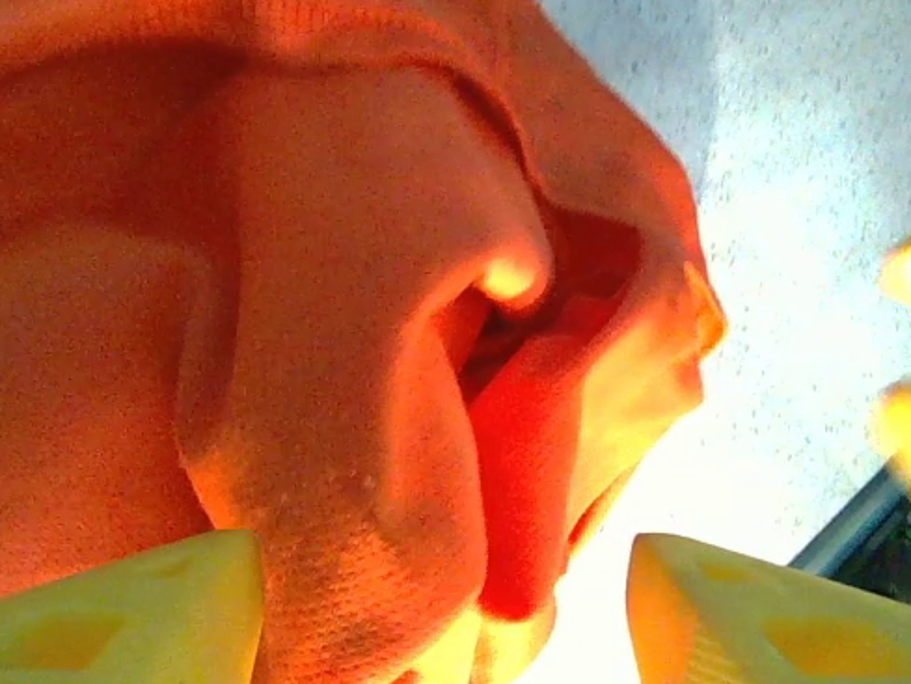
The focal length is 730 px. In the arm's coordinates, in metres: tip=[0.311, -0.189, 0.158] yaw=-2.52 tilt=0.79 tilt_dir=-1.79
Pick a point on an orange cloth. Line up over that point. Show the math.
Orange cloth: at (289, 245)
Spot straight below the gripper: (414, 558)
Gap right in the picture: about 0.000 m
Gap up in the picture: about 0.046 m
Picture right, in the arm's axes = (cos(yaw), sin(yaw)) = (cos(-2.52), sin(-2.52)) = (-0.813, -0.582)
Picture up, in the arm's axes = (-sin(yaw), cos(yaw)) = (0.582, -0.813)
Move = gap right * picture right + gap up * picture up = 0.000 * (-0.813, -0.582) + 0.046 * (0.582, -0.813) = (0.027, -0.037) m
New position = tip + move = (0.311, -0.189) + (0.027, -0.037) = (0.338, -0.226) m
Length of the move = sqrt(0.027^2 + (-0.037)^2) = 0.046 m
Lined up before the move (within 0.02 m)? 0.046 >= 0.02, so no
